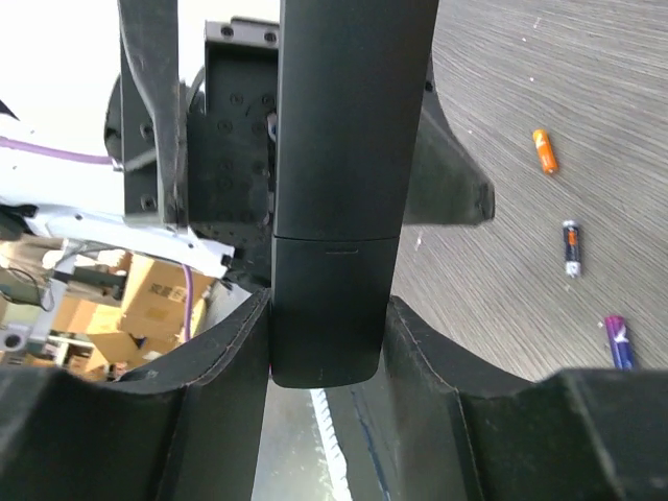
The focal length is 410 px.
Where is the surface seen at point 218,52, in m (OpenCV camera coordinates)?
(-0.054, -0.092, 0.189)

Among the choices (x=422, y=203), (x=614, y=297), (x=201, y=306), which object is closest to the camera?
(x=422, y=203)

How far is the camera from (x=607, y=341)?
260 mm

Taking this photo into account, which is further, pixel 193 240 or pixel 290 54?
pixel 193 240

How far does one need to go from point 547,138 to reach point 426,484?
334 millimetres

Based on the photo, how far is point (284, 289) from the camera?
12.1 cm

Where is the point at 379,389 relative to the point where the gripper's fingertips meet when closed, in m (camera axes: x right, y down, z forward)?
(0.047, 0.122, 0.261)

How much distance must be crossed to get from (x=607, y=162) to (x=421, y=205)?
0.221m

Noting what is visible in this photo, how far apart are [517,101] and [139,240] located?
40.5cm

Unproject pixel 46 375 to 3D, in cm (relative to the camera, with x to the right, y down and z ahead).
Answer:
(-2.6, 1.1, 3.7)

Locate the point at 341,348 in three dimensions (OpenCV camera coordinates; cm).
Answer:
(0.2, 3.2, 13.2)

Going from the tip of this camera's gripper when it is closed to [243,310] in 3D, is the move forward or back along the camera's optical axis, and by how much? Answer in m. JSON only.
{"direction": "back", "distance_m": 0.029}

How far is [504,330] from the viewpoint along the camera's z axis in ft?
1.056

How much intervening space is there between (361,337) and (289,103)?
0.245ft

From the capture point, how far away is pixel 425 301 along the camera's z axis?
1.313ft

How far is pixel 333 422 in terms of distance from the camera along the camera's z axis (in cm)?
44.9

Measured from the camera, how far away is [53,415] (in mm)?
38

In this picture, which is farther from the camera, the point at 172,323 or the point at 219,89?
the point at 172,323

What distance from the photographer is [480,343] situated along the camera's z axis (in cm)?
33.5

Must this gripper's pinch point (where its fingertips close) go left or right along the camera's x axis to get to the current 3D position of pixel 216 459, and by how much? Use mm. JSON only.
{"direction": "left", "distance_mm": 20}

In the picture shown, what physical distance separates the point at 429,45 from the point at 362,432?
38.6 cm

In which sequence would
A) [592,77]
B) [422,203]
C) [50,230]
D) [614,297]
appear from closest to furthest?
[422,203]
[614,297]
[592,77]
[50,230]

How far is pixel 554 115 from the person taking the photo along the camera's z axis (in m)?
0.348

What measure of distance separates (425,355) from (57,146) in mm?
353

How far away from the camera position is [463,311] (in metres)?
0.359

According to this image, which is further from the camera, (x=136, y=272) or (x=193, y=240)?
(x=136, y=272)

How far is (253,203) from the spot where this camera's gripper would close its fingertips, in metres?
0.068
